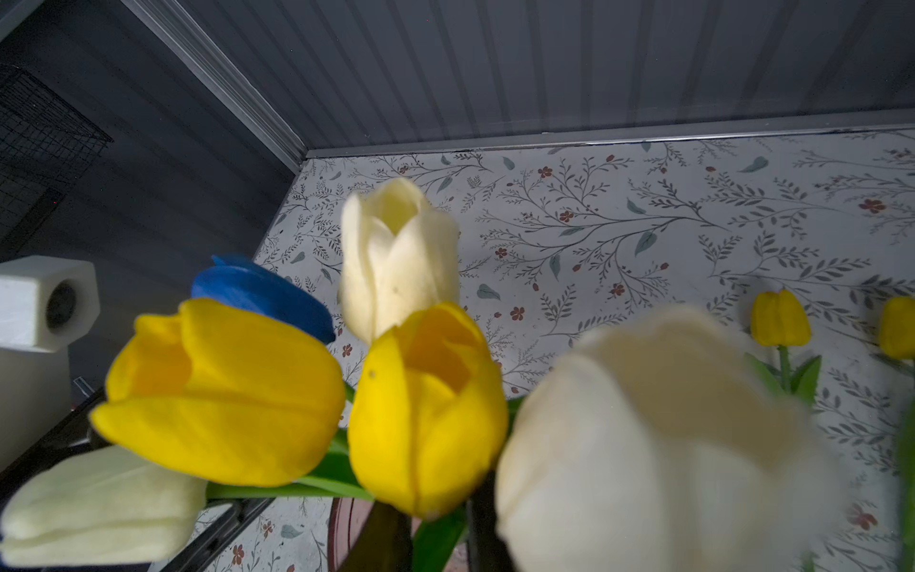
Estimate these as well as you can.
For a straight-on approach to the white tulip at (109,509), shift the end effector 91 millimetres to the left and 3 millimetres down.
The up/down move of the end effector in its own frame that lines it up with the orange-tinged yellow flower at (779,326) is 55 millimetres down.
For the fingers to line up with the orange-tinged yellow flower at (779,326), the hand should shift 264 millimetres to the right.
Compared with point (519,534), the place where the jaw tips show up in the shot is higher.
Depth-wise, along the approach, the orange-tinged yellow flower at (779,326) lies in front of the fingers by 150 millimetres.
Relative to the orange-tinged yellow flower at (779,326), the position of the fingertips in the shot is lower.
